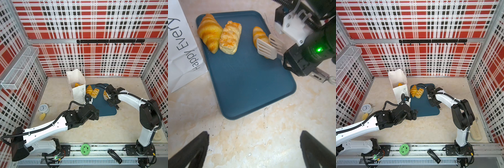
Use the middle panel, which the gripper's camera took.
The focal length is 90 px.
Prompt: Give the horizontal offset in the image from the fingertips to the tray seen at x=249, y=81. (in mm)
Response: 15 left

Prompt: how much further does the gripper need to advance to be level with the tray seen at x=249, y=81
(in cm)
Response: 22.4

